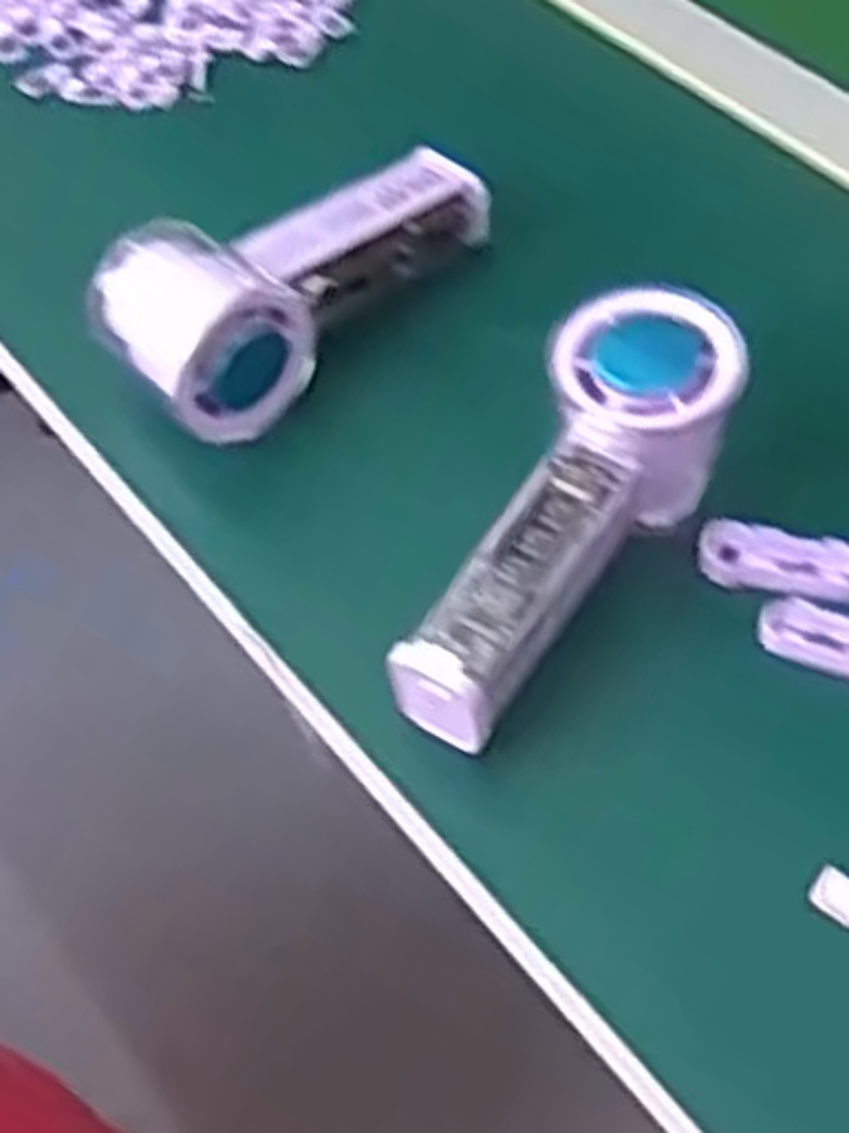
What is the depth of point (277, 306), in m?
0.517
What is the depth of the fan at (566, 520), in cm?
46.3
